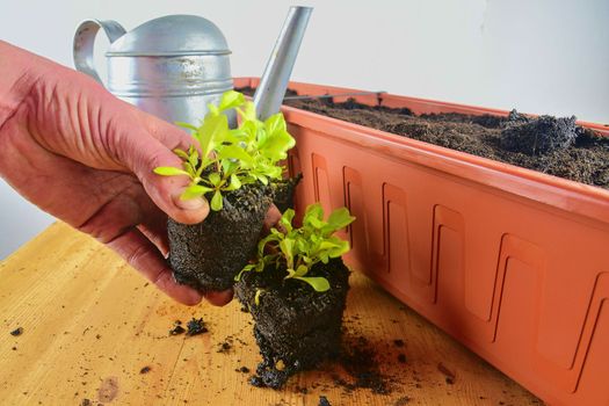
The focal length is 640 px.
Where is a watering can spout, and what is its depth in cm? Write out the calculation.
Pixel: (281, 63)
Opposite edges: (260, 118), (302, 7)
Apparent span = sqrt((302 - 260)^2 + (118 - 7)^2) = 119 px
Actual span: about 14.3 cm
Depth = focal length * actual span / apparent span = 640 * 14.3 / 119 = 76.9 cm
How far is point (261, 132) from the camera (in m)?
0.575
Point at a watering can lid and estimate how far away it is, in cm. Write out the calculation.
Pixel: (171, 38)
Opposite edges: (110, 45), (223, 35)
Apparent span = sqrt((223 - 110)^2 + (45 - 35)^2) = 113 px
Actual span: about 14.3 cm
Depth = focal length * actual span / apparent span = 640 * 14.3 / 113 = 81.0 cm
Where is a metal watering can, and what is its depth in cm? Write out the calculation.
Pixel: (185, 65)
Opposite edges: (75, 63), (291, 67)
Apparent span = sqrt((291 - 75)^2 + (67 - 63)^2) = 216 px
Actual span: about 27.7 cm
Depth = focal length * actual span / apparent span = 640 * 27.7 / 216 = 82.1 cm
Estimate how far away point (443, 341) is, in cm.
63.2
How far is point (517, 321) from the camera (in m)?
0.542
